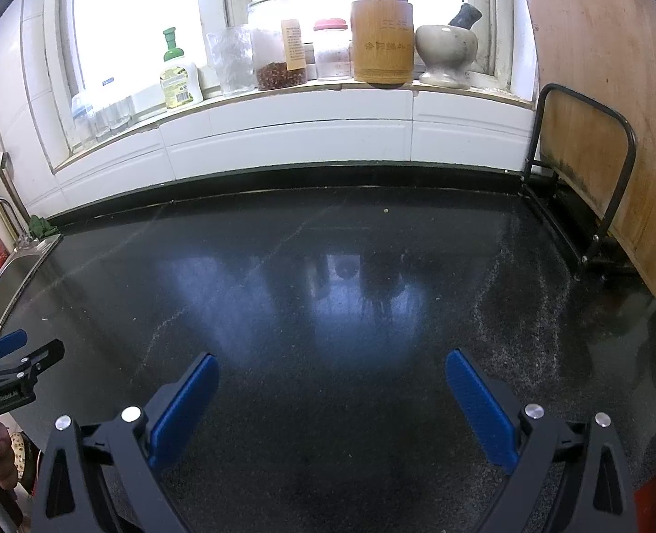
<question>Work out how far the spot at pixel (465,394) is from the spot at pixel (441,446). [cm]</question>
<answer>12.9</answer>
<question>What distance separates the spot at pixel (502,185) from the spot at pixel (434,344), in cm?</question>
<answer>34.7</answer>
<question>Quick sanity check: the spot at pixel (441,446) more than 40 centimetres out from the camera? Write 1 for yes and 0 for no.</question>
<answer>0</answer>
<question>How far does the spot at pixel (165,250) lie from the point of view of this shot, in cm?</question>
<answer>38.3</answer>
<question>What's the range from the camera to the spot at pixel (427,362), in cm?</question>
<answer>22.8</answer>
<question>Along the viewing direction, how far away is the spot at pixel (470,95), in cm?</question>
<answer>33.5</answer>
